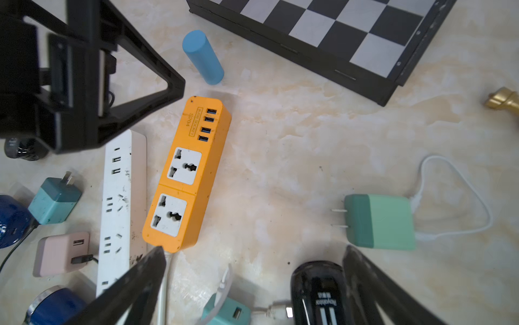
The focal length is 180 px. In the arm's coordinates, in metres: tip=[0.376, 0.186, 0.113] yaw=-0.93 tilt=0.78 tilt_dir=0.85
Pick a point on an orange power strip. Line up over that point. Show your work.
Orange power strip: pixel (188, 174)
Where the gripper would land: (273, 238)
Gap right in the image ≈ -0.086 m
Gap up in the image ≈ 0.059 m
Image right, in the arm's axes = (cos(yaw), sin(yaw)) = (cos(-0.93), sin(-0.93)) = (0.598, -0.802)
Image up, in the arm's axes = (-sin(yaw), cos(yaw)) = (0.802, 0.598)
Move = gap right × image right + gap up × image up = -0.086 × (0.598, -0.802) + 0.059 × (0.802, 0.598) = (-0.004, 0.104) m
Target = tip + move = (0.376, 0.186) + (-0.004, 0.104) = (0.372, 0.290) m
Length of the move = √((-0.004)² + 0.104²) = 0.104 m
Already lined up (within 0.02 m)? 0.104 ≥ 0.02, so no
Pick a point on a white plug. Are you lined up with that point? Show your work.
White plug: pixel (281, 311)
Where the gripper would land: (273, 238)
Gap right in the image ≈ 0.006 m
Gap up in the image ≈ -0.061 m
Image right, in the arm's axes = (cos(yaw), sin(yaw)) = (cos(-0.93), sin(-0.93)) = (0.598, -0.802)
Image up, in the arm's axes = (-sin(yaw), cos(yaw)) = (0.802, 0.598)
Move = gap right × image right + gap up × image up = 0.006 × (0.598, -0.802) + (-0.061) × (0.802, 0.598) = (-0.045, -0.041) m
Target = tip + move = (0.376, 0.186) + (-0.045, -0.041) = (0.331, 0.145) m
Length of the move = √((-0.045)² + (-0.041)²) = 0.061 m
Lined up (within 0.02 m)? 0.061 ≥ 0.02, so no
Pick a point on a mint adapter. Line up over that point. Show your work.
Mint adapter: pixel (379, 222)
Where the gripper would land: (273, 238)
Gap right in the image ≈ 0.093 m
Gap up in the image ≈ 0.017 m
Image right, in the arm's axes = (cos(yaw), sin(yaw)) = (cos(-0.93), sin(-0.93)) = (0.598, -0.802)
Image up, in the arm's axes = (-sin(yaw), cos(yaw)) = (0.802, 0.598)
Move = gap right × image right + gap up × image up = 0.093 × (0.598, -0.802) + 0.017 × (0.802, 0.598) = (0.069, -0.064) m
Target = tip + move = (0.376, 0.186) + (0.069, -0.064) = (0.445, 0.122) m
Length of the move = √(0.069² + (-0.064)²) = 0.094 m
Already lined up (within 0.02 m)? 0.094 ≥ 0.02, so no
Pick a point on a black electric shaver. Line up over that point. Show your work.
Black electric shaver: pixel (318, 292)
Where the gripper would land: (273, 238)
Gap right in the image ≈ 0.038 m
Gap up in the image ≈ -0.034 m
Image right, in the arm's axes = (cos(yaw), sin(yaw)) = (cos(-0.93), sin(-0.93)) = (0.598, -0.802)
Image up, in the arm's axes = (-sin(yaw), cos(yaw)) = (0.802, 0.598)
Move = gap right × image right + gap up × image up = 0.038 × (0.598, -0.802) + (-0.034) × (0.802, 0.598) = (-0.005, -0.051) m
Target = tip + move = (0.376, 0.186) + (-0.005, -0.051) = (0.371, 0.135) m
Length of the move = √((-0.005)² + (-0.051)²) = 0.051 m
Already lined up (within 0.02 m)? 0.051 ≥ 0.02, so no
